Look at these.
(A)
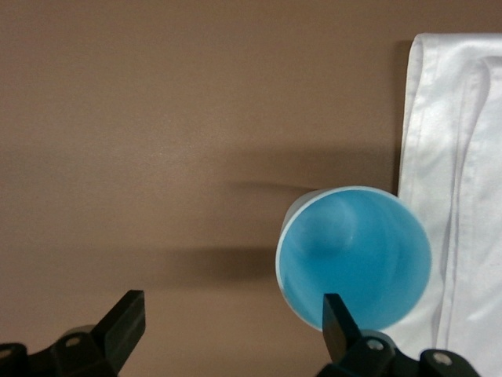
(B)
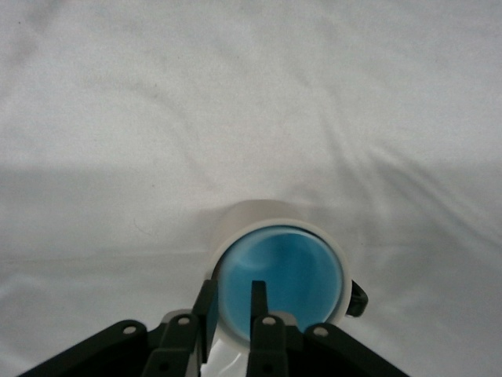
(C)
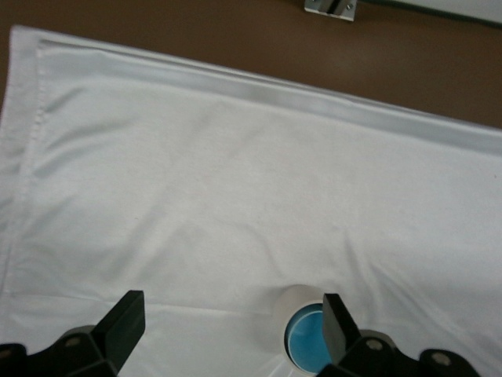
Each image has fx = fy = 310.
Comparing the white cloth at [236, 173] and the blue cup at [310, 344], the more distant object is the white cloth.
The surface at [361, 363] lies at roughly 9.5 cm from the camera.
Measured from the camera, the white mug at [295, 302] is 40.5 cm away.
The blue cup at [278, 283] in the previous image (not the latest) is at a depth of 21.5 cm.
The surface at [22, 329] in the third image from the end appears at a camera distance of 24.2 cm.
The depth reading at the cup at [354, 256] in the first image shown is 21.8 cm.
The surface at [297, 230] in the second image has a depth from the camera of 18.8 cm.
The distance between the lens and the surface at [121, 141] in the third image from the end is 22.6 cm.
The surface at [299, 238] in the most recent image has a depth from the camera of 45.5 cm.
